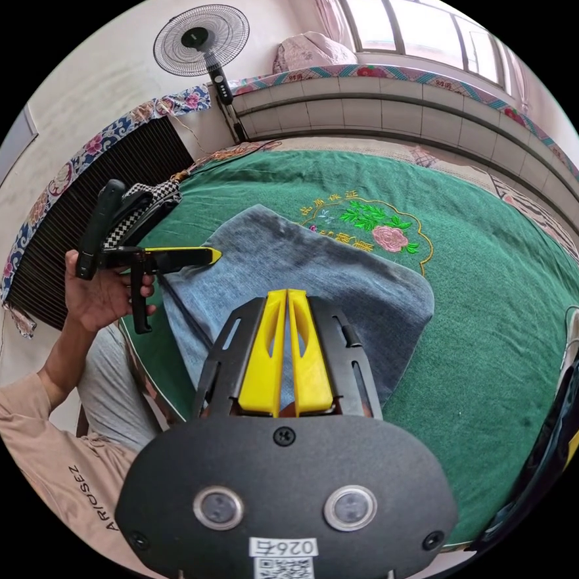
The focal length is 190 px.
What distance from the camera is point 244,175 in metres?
0.705

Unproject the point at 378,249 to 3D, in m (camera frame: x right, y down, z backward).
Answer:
(0.183, -0.084, -0.356)

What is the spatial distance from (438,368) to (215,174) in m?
1.098

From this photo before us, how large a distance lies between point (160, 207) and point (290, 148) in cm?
67.7

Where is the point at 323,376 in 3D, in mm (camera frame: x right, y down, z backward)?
(13, 34, -68)

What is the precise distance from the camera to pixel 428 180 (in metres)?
0.413

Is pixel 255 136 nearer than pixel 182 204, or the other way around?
pixel 182 204

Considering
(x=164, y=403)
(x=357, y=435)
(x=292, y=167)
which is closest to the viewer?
(x=357, y=435)

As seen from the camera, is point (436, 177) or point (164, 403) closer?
point (164, 403)

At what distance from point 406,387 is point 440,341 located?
0.311 feet

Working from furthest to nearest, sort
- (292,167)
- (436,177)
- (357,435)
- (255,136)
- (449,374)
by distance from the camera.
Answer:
(255,136) → (292,167) → (436,177) → (449,374) → (357,435)

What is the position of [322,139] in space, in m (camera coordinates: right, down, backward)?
(0.164, -0.766, -0.770)

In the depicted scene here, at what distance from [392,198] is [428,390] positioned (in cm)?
45.1

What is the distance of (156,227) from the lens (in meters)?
0.706

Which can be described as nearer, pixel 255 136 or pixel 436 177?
pixel 436 177

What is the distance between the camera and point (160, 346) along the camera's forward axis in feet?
1.175

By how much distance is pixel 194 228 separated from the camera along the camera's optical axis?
1.904 ft

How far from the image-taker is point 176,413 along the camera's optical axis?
271 mm

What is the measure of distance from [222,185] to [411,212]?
76.4 centimetres

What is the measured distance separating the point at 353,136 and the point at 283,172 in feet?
3.023

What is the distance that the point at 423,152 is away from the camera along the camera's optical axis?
1.789 feet

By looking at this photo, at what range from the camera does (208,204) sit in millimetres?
653

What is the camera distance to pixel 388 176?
45.8 centimetres
